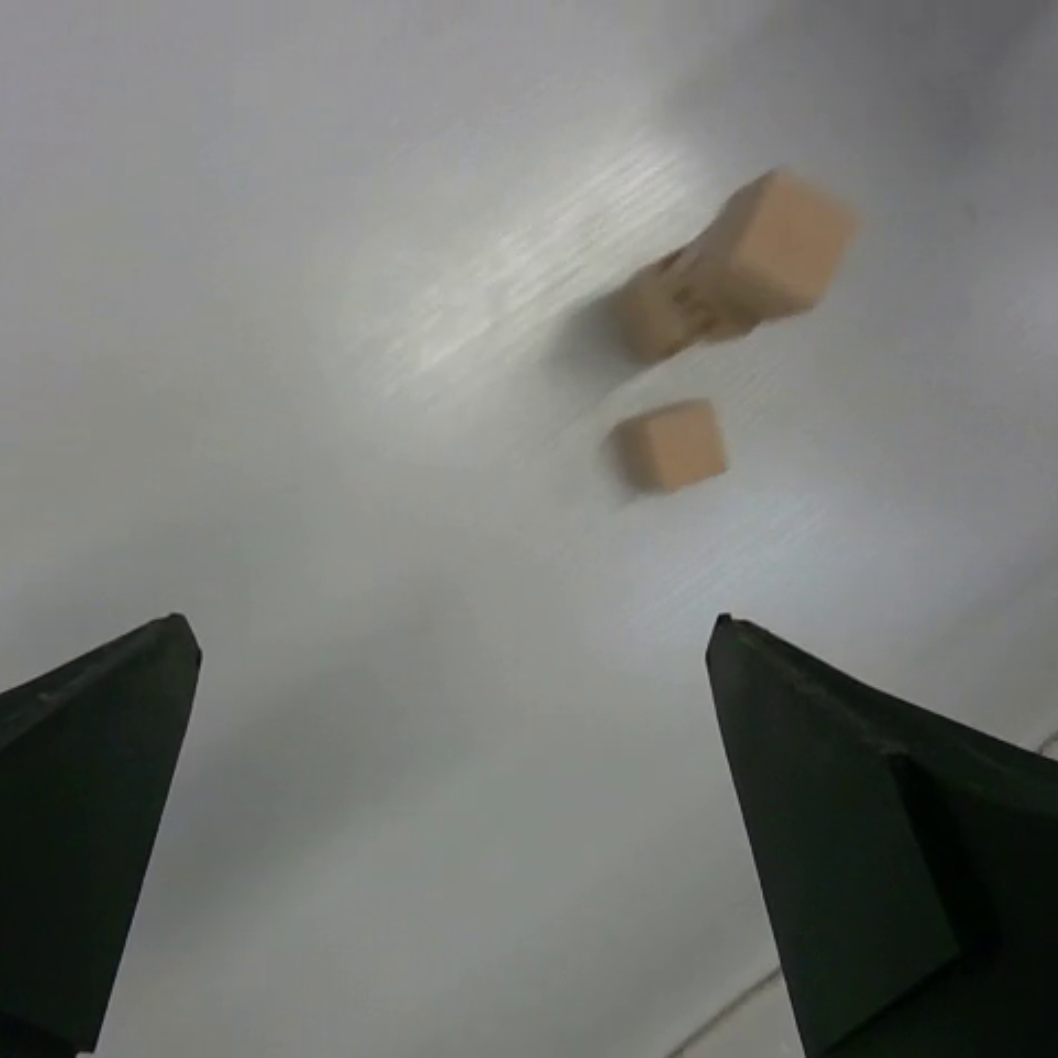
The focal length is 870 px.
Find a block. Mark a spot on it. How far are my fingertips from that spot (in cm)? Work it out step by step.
Where the fingertips would meet: at (447, 637), depth ≈ 14.9 cm
Block: at (671, 446), depth ≈ 33.5 cm
Ahead = object depth - fingertip depth = 33.5 - 14.9 = 18.6 cm
Right of the fingertips ≈ 7.8 cm
Down from the fingertips ≈ -5.1 cm
Total distance = sqrt(ahead^2 + right^2 + down^2) = sqrt(18.6^2 + 7.8^2 + (-5.1)^2) = 20.8 cm
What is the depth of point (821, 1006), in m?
0.103
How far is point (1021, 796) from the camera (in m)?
0.070
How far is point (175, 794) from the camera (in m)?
0.345
